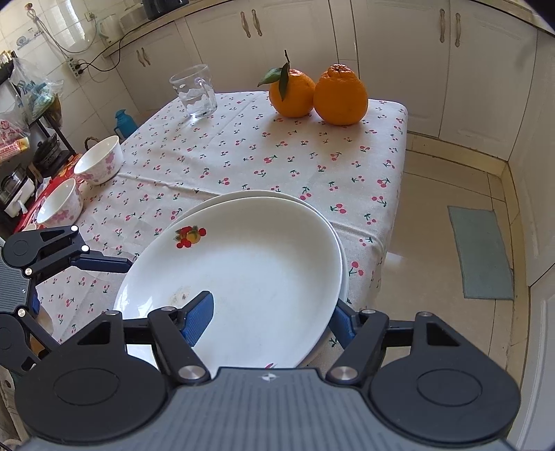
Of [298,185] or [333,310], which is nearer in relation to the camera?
[333,310]

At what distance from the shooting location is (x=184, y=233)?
8.39 inches

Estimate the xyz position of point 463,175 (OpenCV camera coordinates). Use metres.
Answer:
(0.878, -0.282, 0.894)

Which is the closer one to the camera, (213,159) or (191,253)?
(191,253)

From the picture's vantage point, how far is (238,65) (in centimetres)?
109.7

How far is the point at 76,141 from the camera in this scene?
1352 mm

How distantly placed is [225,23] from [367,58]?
0.68 m

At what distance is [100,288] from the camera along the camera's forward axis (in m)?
0.27

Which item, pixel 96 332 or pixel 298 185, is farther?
pixel 298 185

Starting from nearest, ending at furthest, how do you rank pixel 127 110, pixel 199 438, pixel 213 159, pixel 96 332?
1. pixel 199 438
2. pixel 96 332
3. pixel 213 159
4. pixel 127 110

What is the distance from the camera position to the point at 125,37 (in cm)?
108.0

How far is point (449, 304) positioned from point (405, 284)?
167 millimetres

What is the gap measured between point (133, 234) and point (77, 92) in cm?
176.9

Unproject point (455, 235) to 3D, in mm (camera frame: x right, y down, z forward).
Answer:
(684, -12, 762)

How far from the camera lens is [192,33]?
99.9 cm

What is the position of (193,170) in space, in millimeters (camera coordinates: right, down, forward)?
(-109, -99, 359)

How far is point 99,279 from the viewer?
0.28m

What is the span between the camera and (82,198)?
0.42 meters

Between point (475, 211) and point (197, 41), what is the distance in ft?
5.06

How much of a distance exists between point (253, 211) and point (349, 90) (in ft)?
0.77

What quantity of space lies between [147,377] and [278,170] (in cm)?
29.4

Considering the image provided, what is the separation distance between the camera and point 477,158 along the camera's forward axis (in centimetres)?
85.6

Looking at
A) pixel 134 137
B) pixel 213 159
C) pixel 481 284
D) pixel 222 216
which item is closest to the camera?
pixel 222 216
